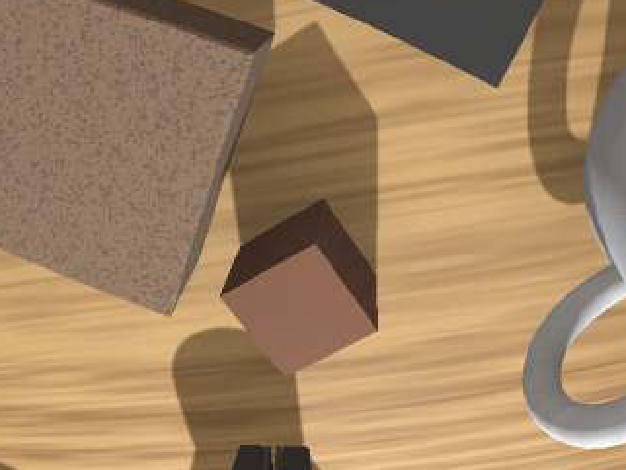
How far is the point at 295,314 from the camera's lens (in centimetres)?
16.4

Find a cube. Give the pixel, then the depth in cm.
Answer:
(303, 289), 16.0 cm

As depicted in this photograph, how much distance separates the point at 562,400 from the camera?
139mm

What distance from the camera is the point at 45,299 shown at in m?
0.204

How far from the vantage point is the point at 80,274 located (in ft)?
0.525

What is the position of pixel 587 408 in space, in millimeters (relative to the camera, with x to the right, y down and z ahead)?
(60, 38, 131)

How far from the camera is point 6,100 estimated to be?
0.142m

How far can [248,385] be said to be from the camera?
21.1 centimetres

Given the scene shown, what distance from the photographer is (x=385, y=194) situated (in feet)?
0.587

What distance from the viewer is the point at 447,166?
0.174 metres

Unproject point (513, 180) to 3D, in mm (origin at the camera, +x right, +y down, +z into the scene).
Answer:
(55, -15, 174)

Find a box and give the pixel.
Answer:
(55, 110)
